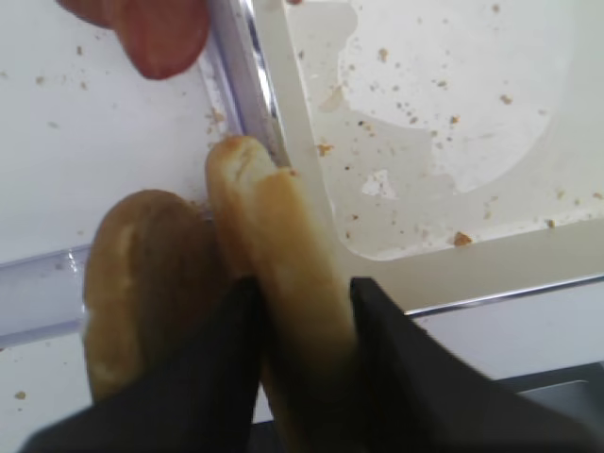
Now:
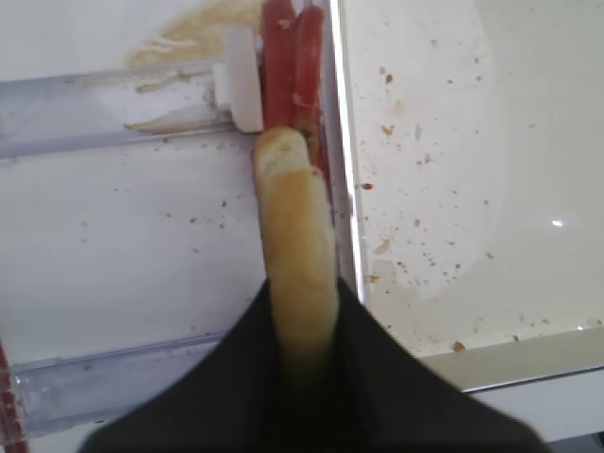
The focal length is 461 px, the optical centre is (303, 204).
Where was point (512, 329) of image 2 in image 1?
[545, 211]
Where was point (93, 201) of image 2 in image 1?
out of view
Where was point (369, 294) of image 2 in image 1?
[319, 173]
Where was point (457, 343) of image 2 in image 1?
[459, 236]
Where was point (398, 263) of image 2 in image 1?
[359, 124]
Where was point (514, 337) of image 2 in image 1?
[548, 222]
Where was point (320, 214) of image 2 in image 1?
moved
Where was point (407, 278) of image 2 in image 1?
[375, 146]
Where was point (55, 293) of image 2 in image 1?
out of view
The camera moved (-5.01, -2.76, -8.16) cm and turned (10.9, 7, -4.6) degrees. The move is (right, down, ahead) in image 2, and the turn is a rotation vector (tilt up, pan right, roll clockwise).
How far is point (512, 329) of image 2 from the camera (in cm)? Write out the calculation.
Match in image 1: (545, 211)
Lens distortion: small
Corrected for the turn = (545, 211) rotated by (-10.9, -7, 4.6) degrees = (477, 314)
Shift in x = 477 - 512 = -35 px
Pixels from centre = 477 - 303 = 174 px
Depth = (focal length * move right - pixels from centre * move ahead) / shift = (461 * (-5.01) - 174 * (-8.16)) / (-35) = (-2309.61 - (-1419.84)) / (-35) = -889.77 / (-35) = 25.4 cm
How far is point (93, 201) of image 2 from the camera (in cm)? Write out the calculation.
Match in image 1: out of view, so can't triangulate
Depth by eye: about 22.7 cm
